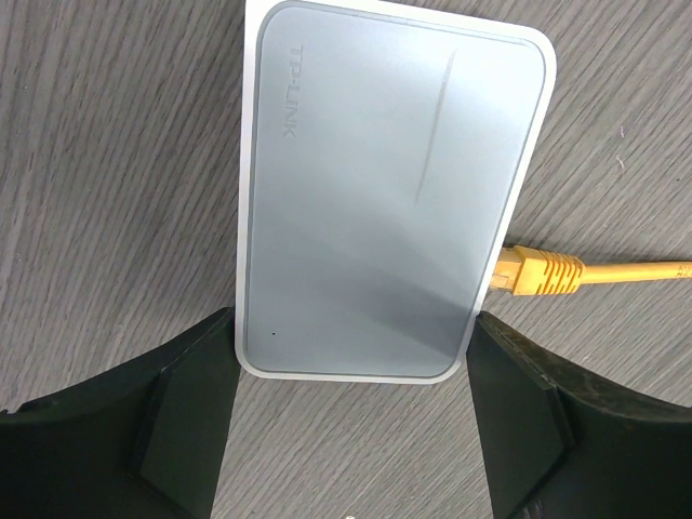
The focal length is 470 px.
Distance of the point at x=162, y=216 relative to the point at x=180, y=162, in meters? Roughly is fine. Return JSON. -> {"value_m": 0.02}
Work out how far the point at x=162, y=216 is from the camera's viewpoint. Measure in meters. Roughly is fine. Return JSON. -> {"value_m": 0.14}
How far off is the point at x=340, y=391 from whoever took this picture, in meters? Roughly is fine. Return JSON. -> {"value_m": 0.18}
The point at x=451, y=354 vs the point at x=361, y=130: is the first one nearer the camera? Return JSON. -> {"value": false}
Estimate the camera's range to the point at x=180, y=162. Measure in meters. Roughly is fine. Return JSON. -> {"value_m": 0.13}
Estimate depth: the point at x=202, y=351. Measure in meters. Roughly is fine. Return JSON. -> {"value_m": 0.11}
What's the range from the camera to the point at x=533, y=363, in meters? Roughly is fine. Return JSON. -> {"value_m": 0.09}
